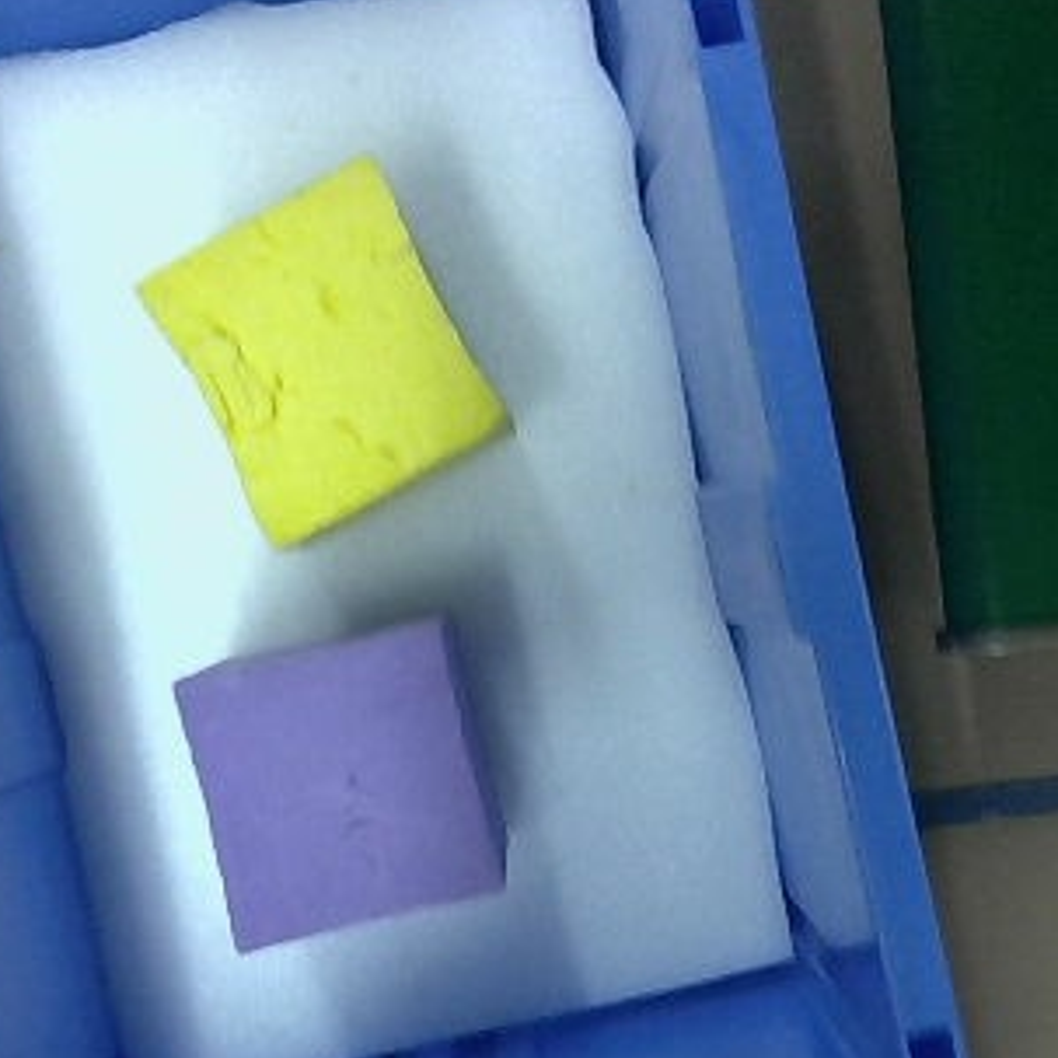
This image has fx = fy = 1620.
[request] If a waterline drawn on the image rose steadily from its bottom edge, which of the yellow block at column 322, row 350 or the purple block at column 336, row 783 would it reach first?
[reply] the purple block
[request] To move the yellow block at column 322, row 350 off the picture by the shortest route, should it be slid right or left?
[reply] left
